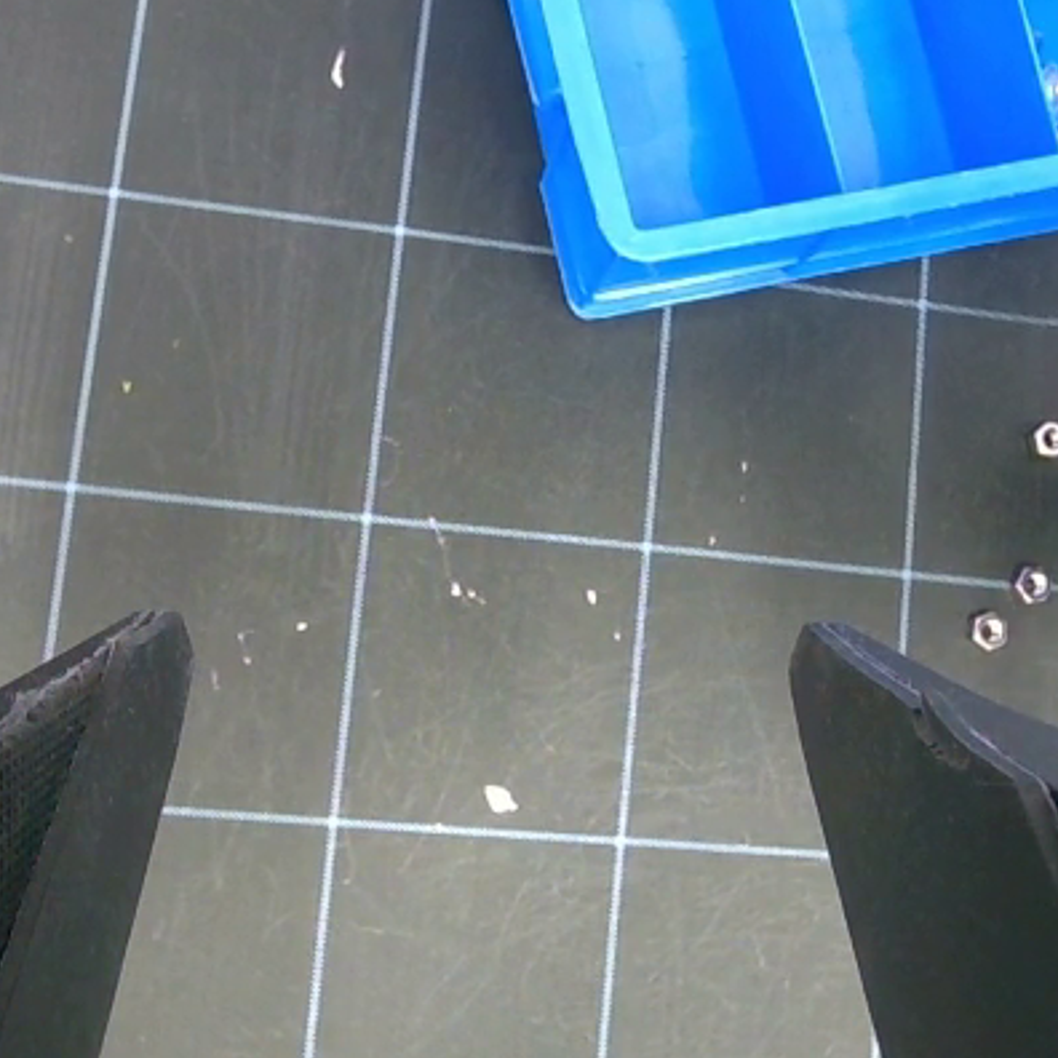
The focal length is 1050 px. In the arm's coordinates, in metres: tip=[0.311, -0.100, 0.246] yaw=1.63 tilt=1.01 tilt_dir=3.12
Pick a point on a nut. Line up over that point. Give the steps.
Nut: at (987, 626)
Going straight down, the gripper lands at: (411, 651)
Gap right in the picture ≈ 0.224 m
Gap up in the picture ≈ 0.009 m
Picture right, in the arm's axes = (cos(yaw), sin(yaw)) = (cos(1.63), sin(1.63)) = (-0.059, 0.998)
Picture up, in the arm's axes = (-sin(yaw), cos(yaw)) = (-0.998, -0.059)
Move = gap right · picture right + gap up · picture up = 0.224 · (-0.059, 0.998) + 0.009 · (-0.998, -0.059) = (-0.022, 0.223) m
New position = tip + move = (0.311, -0.100) + (-0.022, 0.223) = (0.289, 0.123) m
Length of the move = √((-0.022)² + 0.223²) = 0.224 m
Lined up to begin with (within 0.02 m)? 0.224 ≥ 0.02, so no
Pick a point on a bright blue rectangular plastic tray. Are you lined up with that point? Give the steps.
Bright blue rectangular plastic tray: at (786, 86)
Going straight down, the gripper lands at: (411, 651)
Gap right in the picture ≈ 0.128 m
Gap up in the picture ≈ 0.198 m
Picture right, in the arm's axes = (cos(yaw), sin(yaw)) = (cos(1.63), sin(1.63)) = (-0.059, 0.998)
Picture up, in the arm's axes = (-sin(yaw), cos(yaw)) = (-0.998, -0.059)
Move = gap right · picture right + gap up · picture up = 0.128 · (-0.059, 0.998) + 0.198 · (-0.998, -0.059) = (-0.205, 0.116) m
New position = tip + move = (0.311, -0.100) + (-0.205, 0.116) = (0.106, 0.016) m
Length of the move = √((-0.205)² + 0.116²) = 0.236 m
Lined up (within 0.02 m)? 0.236 ≥ 0.02, so no
